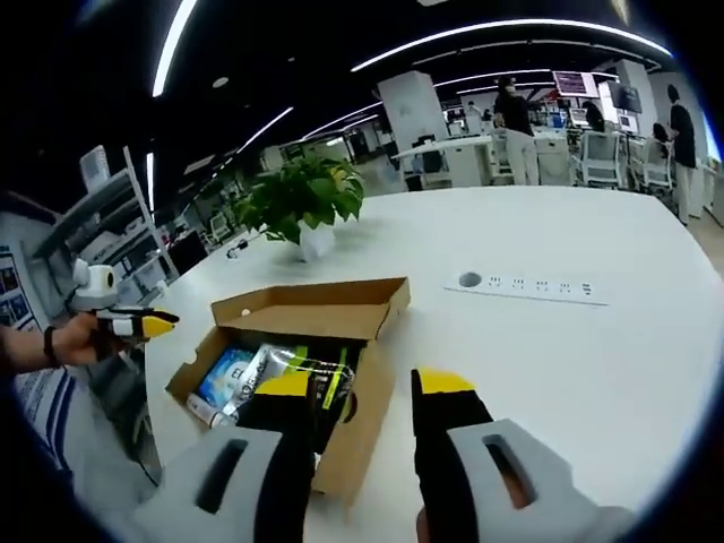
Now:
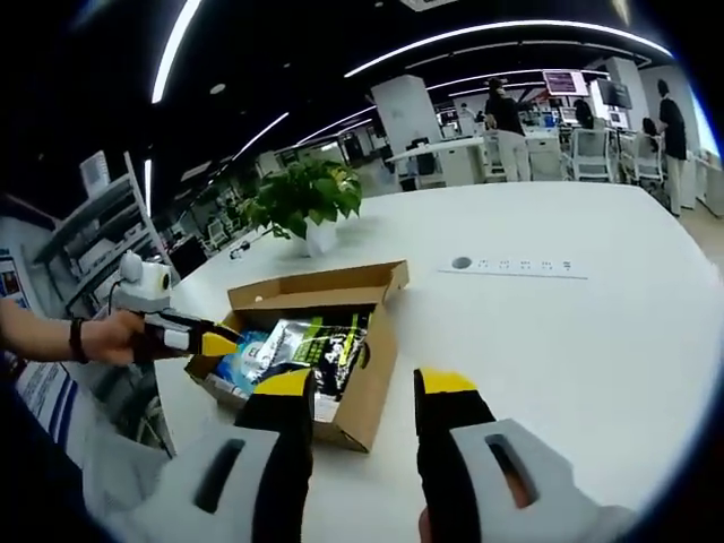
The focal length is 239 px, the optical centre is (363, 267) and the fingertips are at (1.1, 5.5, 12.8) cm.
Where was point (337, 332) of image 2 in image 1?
[323, 367]
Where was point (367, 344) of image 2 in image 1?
[353, 392]
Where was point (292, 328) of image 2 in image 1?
[276, 354]
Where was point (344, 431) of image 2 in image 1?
[325, 489]
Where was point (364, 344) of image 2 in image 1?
[351, 392]
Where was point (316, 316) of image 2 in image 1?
[300, 344]
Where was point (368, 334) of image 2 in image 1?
[356, 377]
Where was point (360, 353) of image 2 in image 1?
[346, 402]
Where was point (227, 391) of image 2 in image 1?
[207, 420]
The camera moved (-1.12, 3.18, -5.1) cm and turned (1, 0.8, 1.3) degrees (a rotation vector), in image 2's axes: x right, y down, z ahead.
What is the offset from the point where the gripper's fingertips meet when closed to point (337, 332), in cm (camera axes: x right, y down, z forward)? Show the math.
Same point in image 1: (323, 367)
Lens distortion: too large to triangulate
Depth by eye ≈ 28.2 cm
Right of the camera ≈ -3.1 cm
Down from the camera ≈ 7.9 cm
Offset = (right, down, depth) - fingertips = (-3.1, 7.9, 28.2) - (1.1, 5.5, 12.8) = (-4.2, 2.4, 15.4) cm
Would closing now pinch that exact spot? no
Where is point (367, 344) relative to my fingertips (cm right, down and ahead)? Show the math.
Same point in image 1: (353, 392)
Lens distortion: too large to triangulate
Depth by eye ≈ 22.5 cm
Right of the camera ≈ 0.4 cm
Down from the camera ≈ 7.6 cm
Offset = (right, down, depth) - fingertips = (0.4, 7.6, 22.5) - (1.1, 5.5, 12.8) = (-0.7, 2.1, 9.7) cm
Would closing now pinch that exact spot? no
